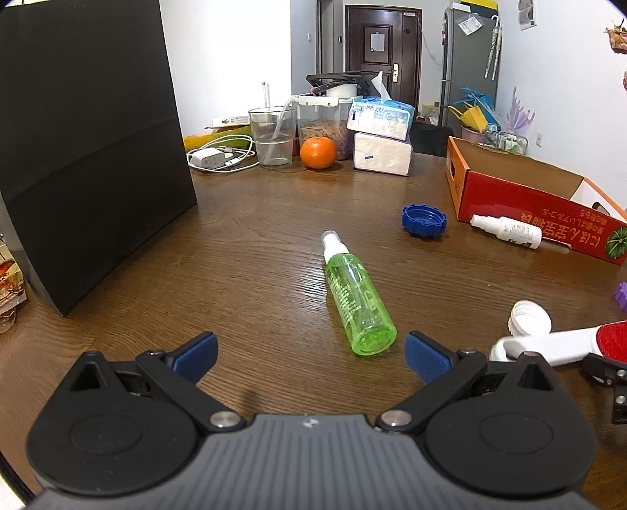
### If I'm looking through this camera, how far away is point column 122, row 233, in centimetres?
around 28.3 cm

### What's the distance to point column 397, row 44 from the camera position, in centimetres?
around 343.4 cm

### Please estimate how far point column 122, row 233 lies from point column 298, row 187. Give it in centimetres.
around 25.7 cm

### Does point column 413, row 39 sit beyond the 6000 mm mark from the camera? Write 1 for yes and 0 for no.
0

